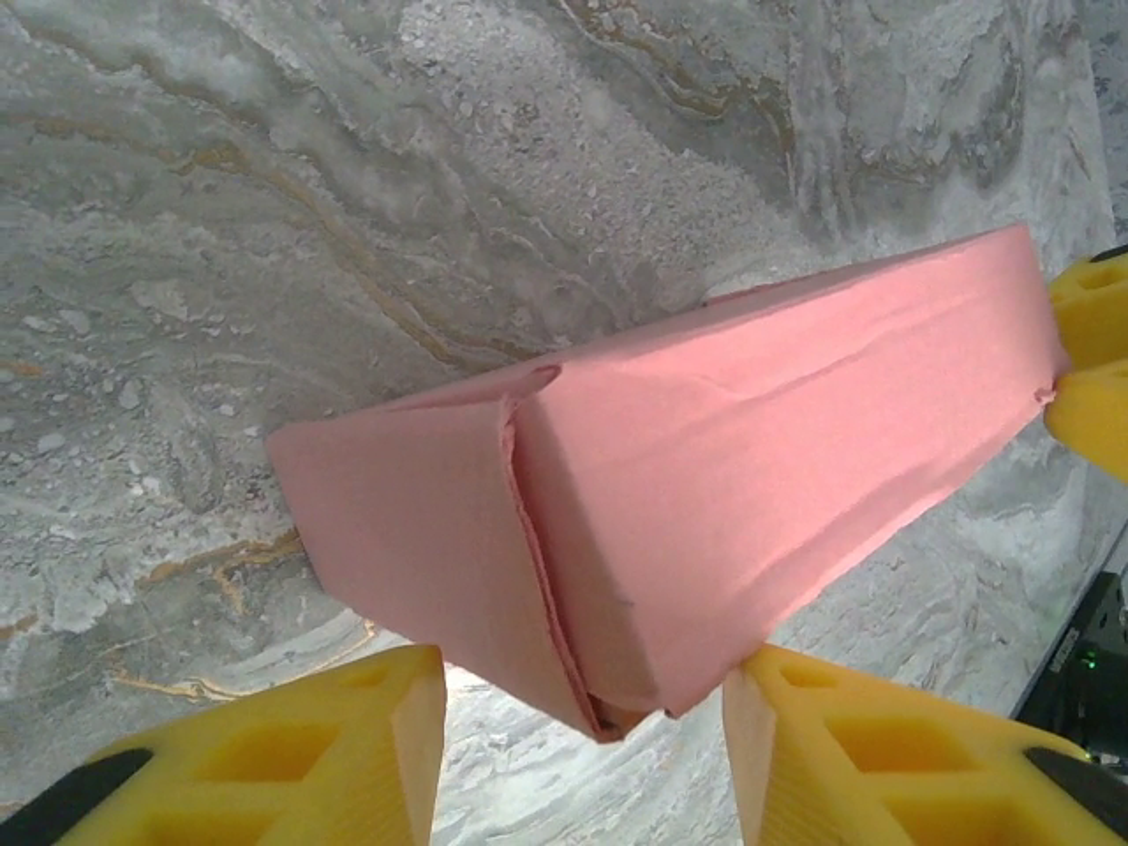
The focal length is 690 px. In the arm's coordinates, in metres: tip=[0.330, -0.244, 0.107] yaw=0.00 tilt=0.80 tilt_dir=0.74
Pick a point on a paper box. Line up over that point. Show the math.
Paper box: pixel (596, 519)
Going straight down, the gripper lands at: (582, 684)
Gap right in the picture ~ -0.008 m (as if seen from straight overhead; perspective puts the point's pixel right of the landing spot)
Gap up in the picture ~ 0.024 m
Picture right, in the arm's axes = (cos(yaw), sin(yaw)) = (cos(0.00), sin(0.00)) = (1.000, 0.000)
Picture up, in the arm's axes = (-sin(yaw), cos(yaw)) = (0.000, 1.000)
Move = gap right * picture right + gap up * picture up = -0.008 * (1.000, 0.000) + 0.024 * (0.000, 1.000) = (-0.008, 0.024) m
Target = tip + move = (0.330, -0.244) + (-0.008, 0.024) = (0.322, -0.220) m
Length of the move = sqrt((-0.008)**2 + 0.024**2) = 0.025 m
Already lined up (within 0.02 m)? 0.025 >= 0.02, so no
